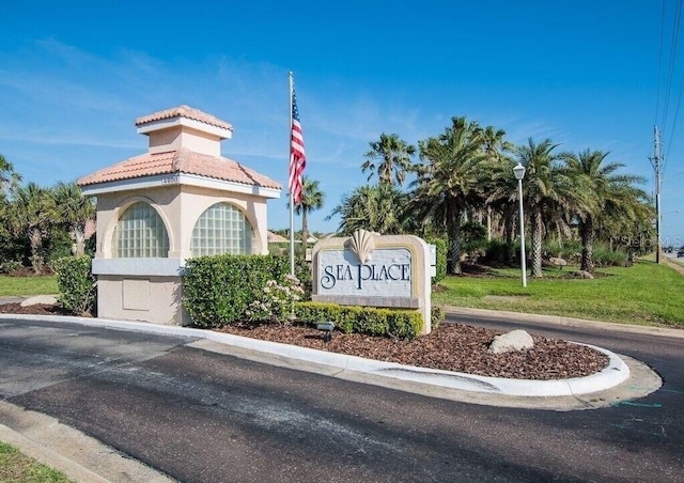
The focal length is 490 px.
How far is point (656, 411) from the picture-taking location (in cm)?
559

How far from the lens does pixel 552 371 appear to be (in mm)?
6781

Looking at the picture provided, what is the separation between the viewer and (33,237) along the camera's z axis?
3372cm

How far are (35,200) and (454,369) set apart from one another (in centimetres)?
3553

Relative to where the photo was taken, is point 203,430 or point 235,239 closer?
point 203,430

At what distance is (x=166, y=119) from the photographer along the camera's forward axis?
11.8m

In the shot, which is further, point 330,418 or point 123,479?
point 330,418

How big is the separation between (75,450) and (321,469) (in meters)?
2.36

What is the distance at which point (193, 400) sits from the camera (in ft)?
19.2

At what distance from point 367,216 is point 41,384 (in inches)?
1068

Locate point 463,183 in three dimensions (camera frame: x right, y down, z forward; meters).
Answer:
(6.38, -3.06, 25.77)

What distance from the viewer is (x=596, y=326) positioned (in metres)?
12.0

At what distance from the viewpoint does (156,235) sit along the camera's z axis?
11.1 metres

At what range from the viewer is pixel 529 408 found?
5.66 metres

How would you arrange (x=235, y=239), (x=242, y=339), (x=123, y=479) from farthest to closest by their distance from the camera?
1. (x=235, y=239)
2. (x=242, y=339)
3. (x=123, y=479)

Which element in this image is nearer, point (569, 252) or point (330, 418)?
point (330, 418)

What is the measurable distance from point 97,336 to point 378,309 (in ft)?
18.1

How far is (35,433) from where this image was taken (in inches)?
195

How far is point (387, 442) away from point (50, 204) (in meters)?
35.8

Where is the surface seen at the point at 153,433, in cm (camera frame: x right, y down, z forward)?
(-190, 193, 493)

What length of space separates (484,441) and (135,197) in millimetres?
9517

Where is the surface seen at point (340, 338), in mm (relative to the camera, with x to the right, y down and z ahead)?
(-28, 1715, 8688)

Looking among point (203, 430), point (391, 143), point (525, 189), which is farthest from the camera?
point (391, 143)
